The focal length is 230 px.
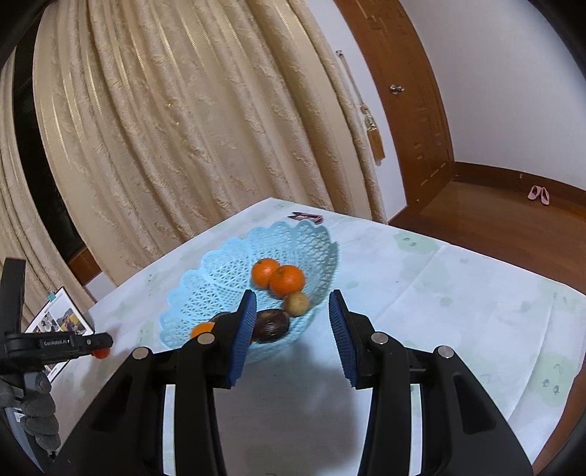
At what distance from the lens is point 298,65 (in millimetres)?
694

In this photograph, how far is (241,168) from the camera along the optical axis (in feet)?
2.686

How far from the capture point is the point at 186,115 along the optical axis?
571 mm

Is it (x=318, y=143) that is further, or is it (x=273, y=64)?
(x=318, y=143)

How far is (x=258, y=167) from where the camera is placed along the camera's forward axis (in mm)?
828

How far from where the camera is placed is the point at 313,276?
249 millimetres

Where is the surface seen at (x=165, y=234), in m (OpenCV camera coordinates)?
(-0.464, -0.020, 0.745)

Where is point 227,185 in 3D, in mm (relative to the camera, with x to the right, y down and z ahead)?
(-216, -188, 741)

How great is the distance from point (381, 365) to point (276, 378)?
5.61 inches

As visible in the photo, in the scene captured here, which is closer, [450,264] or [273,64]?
[450,264]

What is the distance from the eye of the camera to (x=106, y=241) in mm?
600

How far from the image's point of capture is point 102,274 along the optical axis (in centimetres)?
65.8

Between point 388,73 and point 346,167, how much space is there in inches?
36.25

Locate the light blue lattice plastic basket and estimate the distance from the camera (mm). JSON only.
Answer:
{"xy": [205, 289], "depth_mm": 289}

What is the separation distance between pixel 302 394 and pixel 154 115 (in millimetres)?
872

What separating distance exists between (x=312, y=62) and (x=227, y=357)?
997 mm

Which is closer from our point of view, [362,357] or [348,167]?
[362,357]

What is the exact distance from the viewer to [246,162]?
2.689 ft
